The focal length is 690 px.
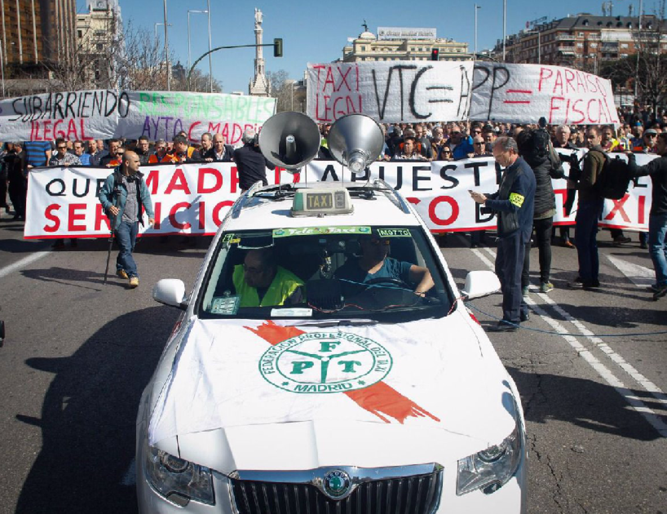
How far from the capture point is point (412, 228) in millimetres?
4453

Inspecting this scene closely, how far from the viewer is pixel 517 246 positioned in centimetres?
684

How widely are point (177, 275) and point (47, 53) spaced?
45702 millimetres

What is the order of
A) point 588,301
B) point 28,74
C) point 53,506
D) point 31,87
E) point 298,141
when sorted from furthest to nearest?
point 28,74 > point 31,87 > point 588,301 > point 298,141 > point 53,506

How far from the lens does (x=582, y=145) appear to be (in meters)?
13.5

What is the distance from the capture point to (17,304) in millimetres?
8305

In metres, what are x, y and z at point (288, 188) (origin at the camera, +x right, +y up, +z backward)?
(-0.36, 0.54, -5.43)

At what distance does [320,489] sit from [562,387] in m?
3.34

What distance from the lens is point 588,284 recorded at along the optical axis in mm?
8680

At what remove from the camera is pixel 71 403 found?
205 inches

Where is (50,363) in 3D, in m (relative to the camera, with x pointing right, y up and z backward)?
(-2.55, -0.95, -6.17)

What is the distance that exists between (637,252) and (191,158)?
28.8 feet

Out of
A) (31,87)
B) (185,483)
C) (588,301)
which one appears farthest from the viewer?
(31,87)

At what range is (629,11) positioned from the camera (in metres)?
62.3

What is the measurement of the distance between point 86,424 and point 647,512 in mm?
3618

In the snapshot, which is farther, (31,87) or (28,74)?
(28,74)

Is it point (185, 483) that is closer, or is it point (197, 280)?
point (185, 483)

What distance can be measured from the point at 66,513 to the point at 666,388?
4413mm

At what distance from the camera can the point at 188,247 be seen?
12.0 metres

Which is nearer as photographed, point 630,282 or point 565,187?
point 630,282

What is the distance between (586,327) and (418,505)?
502 centimetres

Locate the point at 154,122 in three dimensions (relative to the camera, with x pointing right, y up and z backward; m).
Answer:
(-4.04, 3.02, -15.44)

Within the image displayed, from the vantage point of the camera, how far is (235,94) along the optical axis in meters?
16.0
